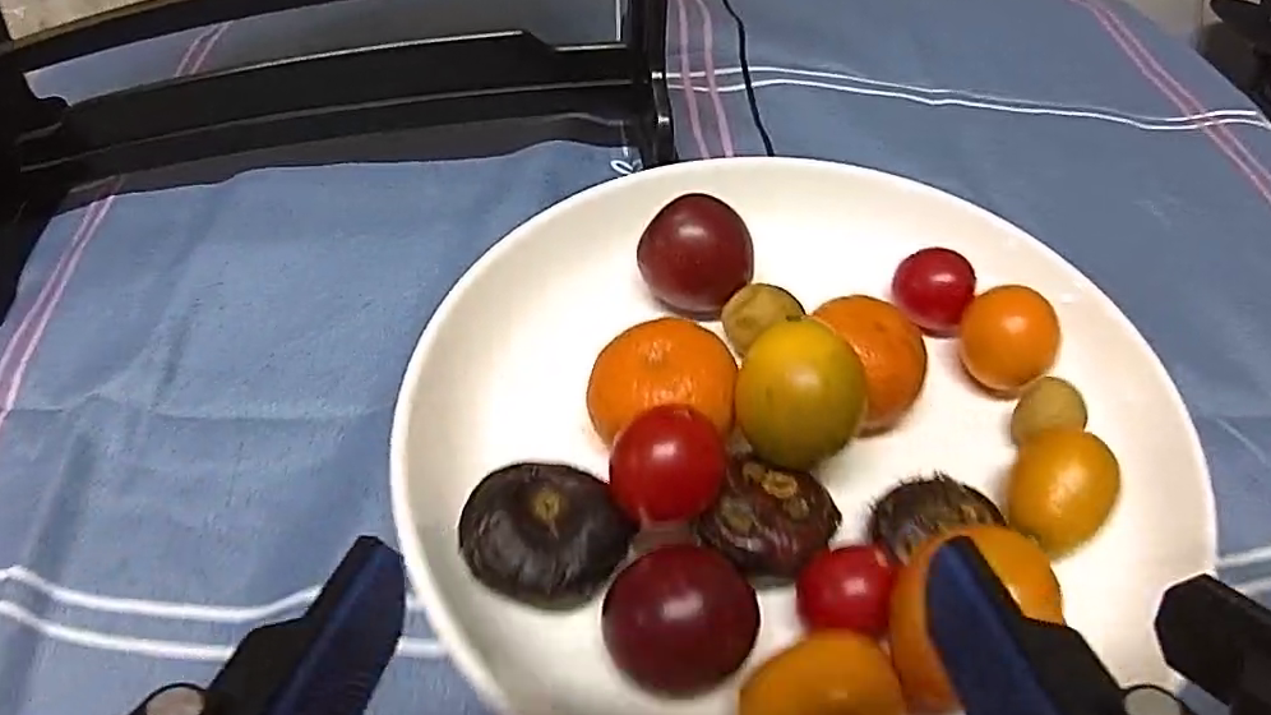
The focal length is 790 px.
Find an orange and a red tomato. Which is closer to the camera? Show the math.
Orange: at (890, 349), depth: about 23.5 cm
Red tomato: at (670, 452), depth: about 19.2 cm
Depths: 19.2 < 23.5
Closer: red tomato
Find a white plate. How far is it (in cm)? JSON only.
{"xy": [499, 365], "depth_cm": 25.3}
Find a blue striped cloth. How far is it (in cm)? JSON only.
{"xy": [38, 521], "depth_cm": 20.8}
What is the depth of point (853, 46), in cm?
45.9
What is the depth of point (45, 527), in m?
0.206
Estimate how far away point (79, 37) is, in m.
0.270
